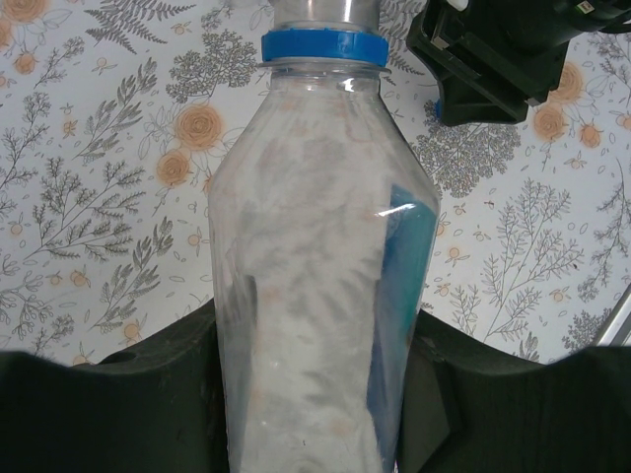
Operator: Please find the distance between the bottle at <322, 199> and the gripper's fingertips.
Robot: Estimated at 78 millimeters.
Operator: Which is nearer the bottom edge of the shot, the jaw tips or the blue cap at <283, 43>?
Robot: The jaw tips are closer to the bottom edge than the blue cap at <283, 43>.
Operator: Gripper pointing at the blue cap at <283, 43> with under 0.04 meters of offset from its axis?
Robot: No.
